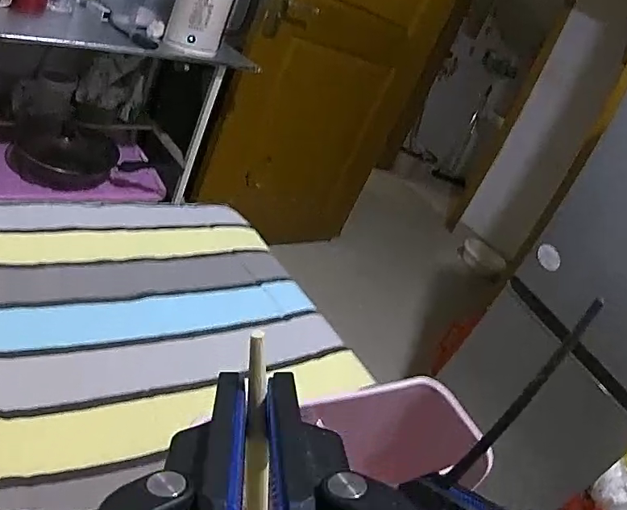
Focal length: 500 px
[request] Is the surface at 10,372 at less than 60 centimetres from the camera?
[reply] yes
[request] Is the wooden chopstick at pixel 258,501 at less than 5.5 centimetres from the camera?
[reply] no
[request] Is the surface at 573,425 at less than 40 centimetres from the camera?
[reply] no
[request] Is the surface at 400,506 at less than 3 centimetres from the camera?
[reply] no
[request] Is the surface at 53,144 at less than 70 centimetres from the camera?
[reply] no
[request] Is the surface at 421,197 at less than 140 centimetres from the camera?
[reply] no
